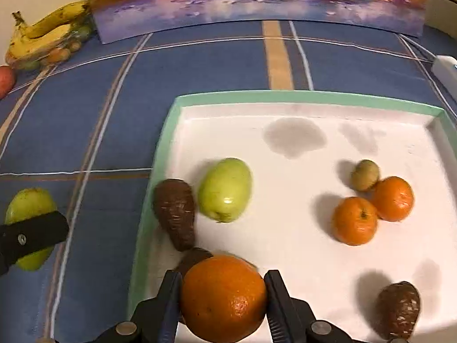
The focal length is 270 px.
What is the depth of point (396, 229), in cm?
18.5
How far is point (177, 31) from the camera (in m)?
0.369
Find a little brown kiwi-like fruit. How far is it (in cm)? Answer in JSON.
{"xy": [365, 175], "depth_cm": 18.9}
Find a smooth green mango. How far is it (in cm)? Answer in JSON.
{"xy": [226, 190], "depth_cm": 18.4}
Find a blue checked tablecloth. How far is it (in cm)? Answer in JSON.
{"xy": [221, 51], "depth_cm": 31.4}
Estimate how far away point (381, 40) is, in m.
0.306
